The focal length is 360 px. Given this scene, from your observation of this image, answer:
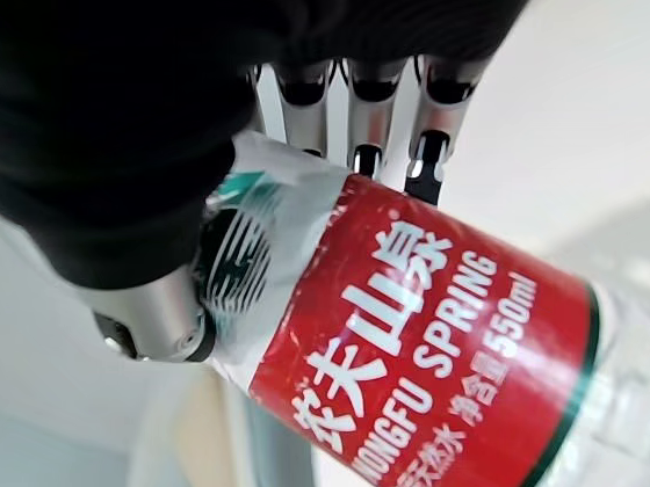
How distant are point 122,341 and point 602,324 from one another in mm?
111

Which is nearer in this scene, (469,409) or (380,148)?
(469,409)

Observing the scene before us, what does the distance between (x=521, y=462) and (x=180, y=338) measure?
79mm

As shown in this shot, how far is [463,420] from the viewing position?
0.079 meters

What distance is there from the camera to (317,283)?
0.084m

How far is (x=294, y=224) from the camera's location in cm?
8.8

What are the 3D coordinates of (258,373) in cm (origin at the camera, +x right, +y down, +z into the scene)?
(-1.7, 3.2, 8.9)

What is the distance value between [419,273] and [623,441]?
5.1 centimetres

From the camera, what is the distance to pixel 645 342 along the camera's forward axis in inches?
3.22

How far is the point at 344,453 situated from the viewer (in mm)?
89

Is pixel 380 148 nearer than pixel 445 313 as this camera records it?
No

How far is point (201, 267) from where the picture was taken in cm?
9.0

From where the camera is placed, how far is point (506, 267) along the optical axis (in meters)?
0.087

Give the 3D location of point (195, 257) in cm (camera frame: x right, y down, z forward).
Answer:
(-3.0, 0.3, 8.2)

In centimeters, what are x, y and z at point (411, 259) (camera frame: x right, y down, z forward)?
(2.0, 0.4, 8.7)

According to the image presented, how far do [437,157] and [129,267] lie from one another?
12.0 cm

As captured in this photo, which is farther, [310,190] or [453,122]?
[453,122]

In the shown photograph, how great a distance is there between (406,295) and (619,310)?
0.047m

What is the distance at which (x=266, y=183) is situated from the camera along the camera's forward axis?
3.73 inches

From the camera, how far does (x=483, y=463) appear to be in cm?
7.8

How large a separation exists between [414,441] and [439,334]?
24mm
